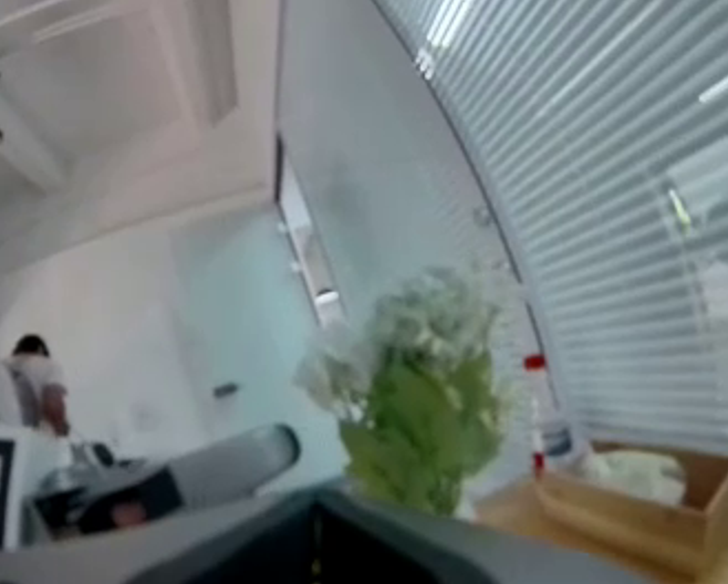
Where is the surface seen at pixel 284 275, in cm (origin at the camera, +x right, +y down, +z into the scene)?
(-60.4, -13.4, 250.1)

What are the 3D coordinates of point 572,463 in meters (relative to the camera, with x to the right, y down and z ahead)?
(0.306, 0.234, 0.411)

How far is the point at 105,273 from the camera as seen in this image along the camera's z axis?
219.3cm

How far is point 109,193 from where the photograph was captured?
2429 mm

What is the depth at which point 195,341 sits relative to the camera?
222.8 centimetres

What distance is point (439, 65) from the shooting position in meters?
0.583

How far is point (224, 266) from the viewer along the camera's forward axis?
2.417m

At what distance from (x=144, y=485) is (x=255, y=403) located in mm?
2325

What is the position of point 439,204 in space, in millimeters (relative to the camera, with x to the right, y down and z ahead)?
(160, -185, 708)

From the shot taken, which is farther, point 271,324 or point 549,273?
point 271,324

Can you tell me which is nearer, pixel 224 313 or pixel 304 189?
pixel 304 189

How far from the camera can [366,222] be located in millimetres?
1094

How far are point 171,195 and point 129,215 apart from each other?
407mm

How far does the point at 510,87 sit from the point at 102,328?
2805mm

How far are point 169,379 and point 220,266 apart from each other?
94.4 cm

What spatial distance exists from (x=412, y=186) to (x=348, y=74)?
0.418m

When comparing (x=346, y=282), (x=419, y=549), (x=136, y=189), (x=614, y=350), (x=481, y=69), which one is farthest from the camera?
(x=136, y=189)

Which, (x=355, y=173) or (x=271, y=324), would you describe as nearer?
(x=355, y=173)

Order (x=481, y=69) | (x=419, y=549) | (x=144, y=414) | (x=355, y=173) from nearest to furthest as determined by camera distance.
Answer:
(x=419, y=549) < (x=481, y=69) < (x=355, y=173) < (x=144, y=414)

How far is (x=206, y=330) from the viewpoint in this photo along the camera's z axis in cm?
226.6

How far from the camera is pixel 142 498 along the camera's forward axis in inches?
4.35

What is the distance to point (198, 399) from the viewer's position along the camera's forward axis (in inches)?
83.78

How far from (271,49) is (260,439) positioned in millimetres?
1955
